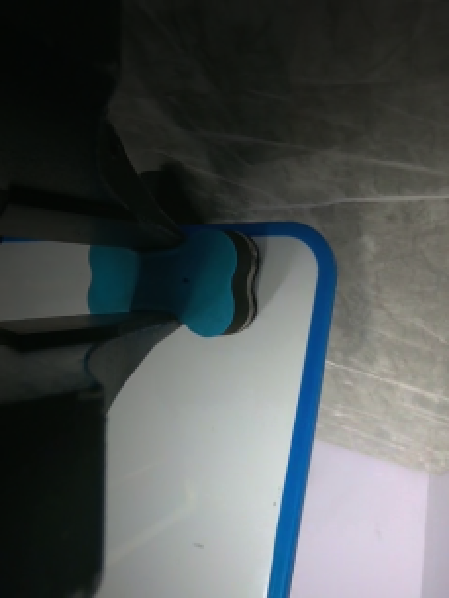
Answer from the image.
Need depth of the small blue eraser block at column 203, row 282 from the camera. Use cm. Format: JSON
{"estimate_cm": 12.7}
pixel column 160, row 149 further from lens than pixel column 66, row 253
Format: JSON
{"estimate": false}
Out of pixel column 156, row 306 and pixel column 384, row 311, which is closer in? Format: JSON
{"estimate": "pixel column 156, row 306"}
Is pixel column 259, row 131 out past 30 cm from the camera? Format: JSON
{"estimate": false}
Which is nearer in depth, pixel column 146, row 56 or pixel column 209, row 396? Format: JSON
{"estimate": "pixel column 146, row 56"}
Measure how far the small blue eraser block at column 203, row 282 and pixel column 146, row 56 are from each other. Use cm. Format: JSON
{"estimate_cm": 7.9}
